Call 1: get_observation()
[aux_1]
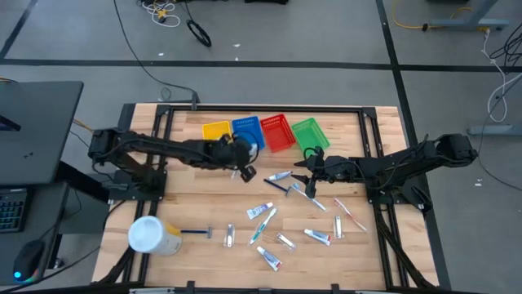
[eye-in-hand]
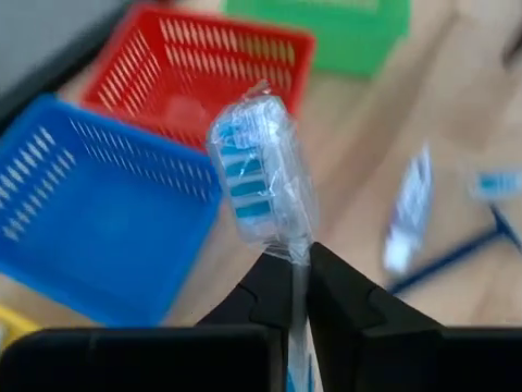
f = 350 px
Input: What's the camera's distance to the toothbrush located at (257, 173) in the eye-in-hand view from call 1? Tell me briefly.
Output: 9.2 cm, roughly.
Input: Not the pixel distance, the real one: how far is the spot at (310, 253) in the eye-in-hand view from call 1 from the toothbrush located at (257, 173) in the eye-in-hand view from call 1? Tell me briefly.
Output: The distance is about 2.6 cm.
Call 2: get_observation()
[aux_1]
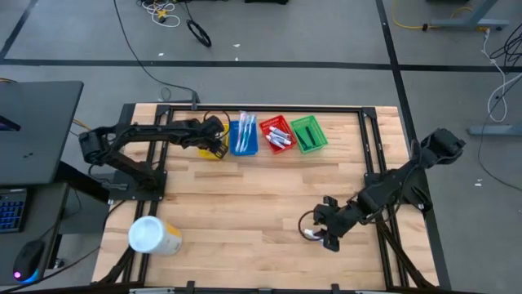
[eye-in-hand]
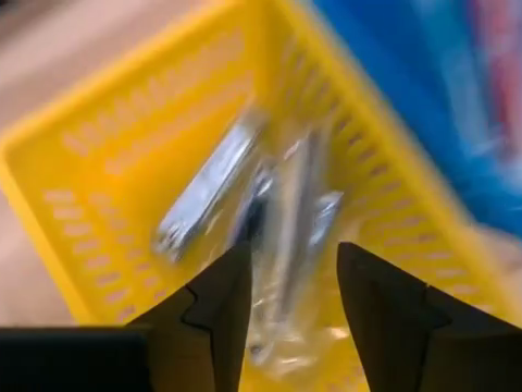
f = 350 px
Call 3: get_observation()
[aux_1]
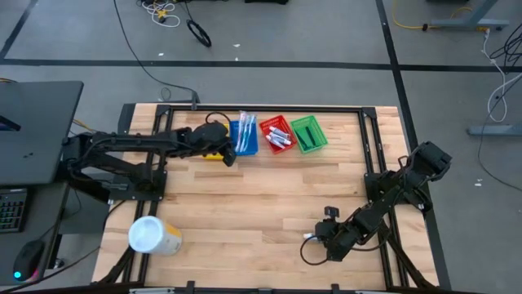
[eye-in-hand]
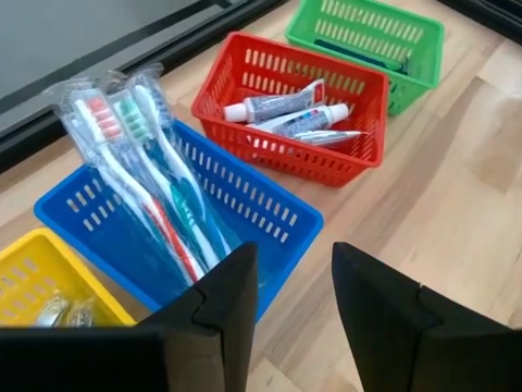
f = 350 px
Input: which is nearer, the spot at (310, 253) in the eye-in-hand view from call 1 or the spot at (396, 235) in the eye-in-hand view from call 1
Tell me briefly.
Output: The spot at (310, 253) in the eye-in-hand view from call 1, it seems.
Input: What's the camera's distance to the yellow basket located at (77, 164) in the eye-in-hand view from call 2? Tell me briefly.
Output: It's roughly 13.5 cm from the lens.
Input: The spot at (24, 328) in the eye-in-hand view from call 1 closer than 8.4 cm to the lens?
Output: No
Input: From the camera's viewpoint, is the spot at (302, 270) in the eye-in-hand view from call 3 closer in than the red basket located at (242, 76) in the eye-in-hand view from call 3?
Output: Yes
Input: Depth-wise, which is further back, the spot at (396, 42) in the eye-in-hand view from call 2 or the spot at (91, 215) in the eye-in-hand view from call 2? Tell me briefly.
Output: The more distant is the spot at (396, 42) in the eye-in-hand view from call 2.
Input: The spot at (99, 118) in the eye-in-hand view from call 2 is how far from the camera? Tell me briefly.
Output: Around 12.9 cm.
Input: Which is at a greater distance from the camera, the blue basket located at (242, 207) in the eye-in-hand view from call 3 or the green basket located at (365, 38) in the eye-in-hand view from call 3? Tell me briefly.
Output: The green basket is more distant.
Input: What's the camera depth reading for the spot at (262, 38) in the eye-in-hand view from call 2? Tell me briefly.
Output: Approximately 13.6 cm.
